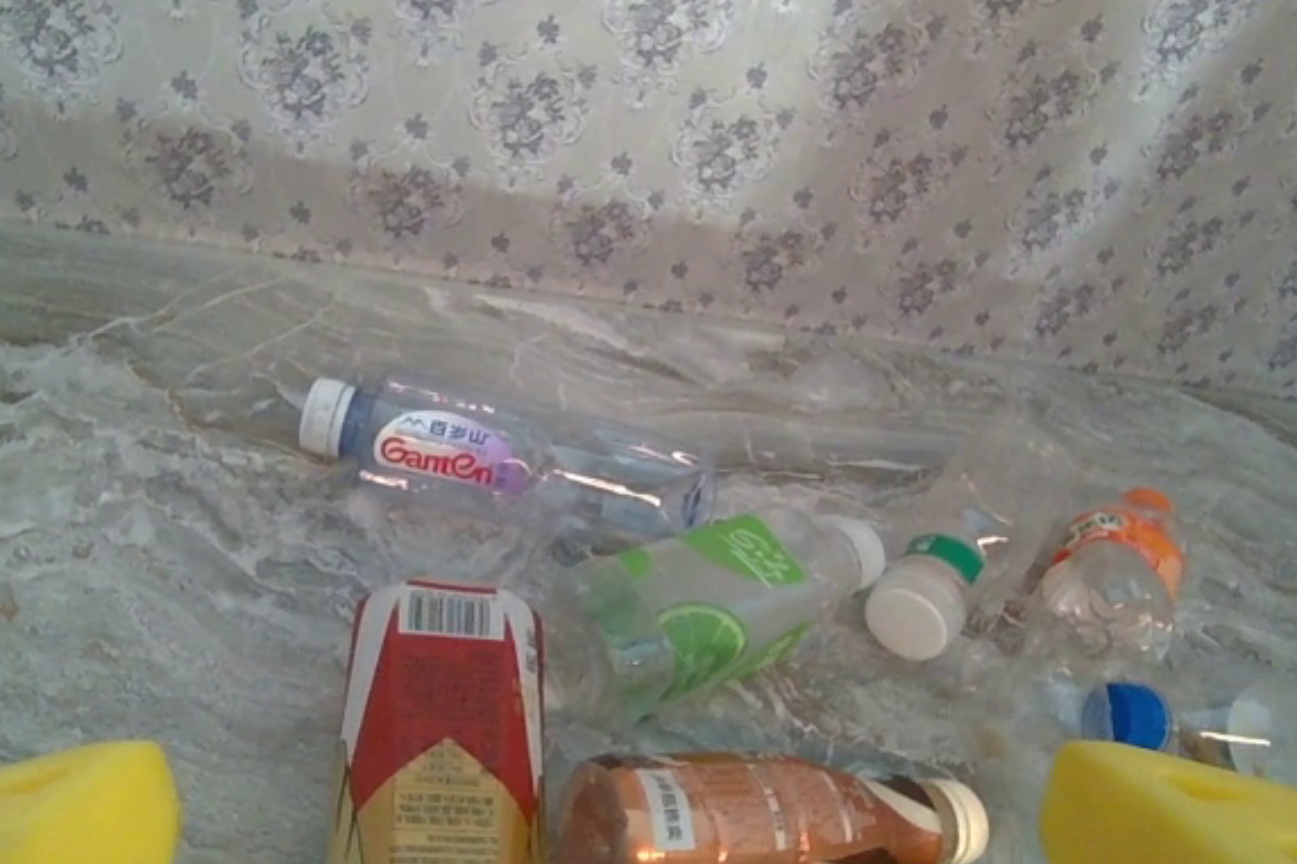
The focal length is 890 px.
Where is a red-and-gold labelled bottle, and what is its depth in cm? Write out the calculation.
Pixel: (429, 799)
Edge pixels: (338, 791), (543, 791)
Size in the image = 543 - 338 = 205 px
Real size: about 6.1 cm
Depth = focal length * real size / size in the image = 890 * 6.1 / 205 = 26.5 cm
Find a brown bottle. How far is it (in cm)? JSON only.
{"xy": [767, 833], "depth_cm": 28.2}
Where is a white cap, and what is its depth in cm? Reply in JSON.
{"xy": [325, 418], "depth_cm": 37.6}
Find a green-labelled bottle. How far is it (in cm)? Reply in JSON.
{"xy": [694, 608], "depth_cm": 33.4}
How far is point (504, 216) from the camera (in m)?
0.524
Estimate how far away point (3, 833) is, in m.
0.070
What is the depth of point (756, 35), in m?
0.463
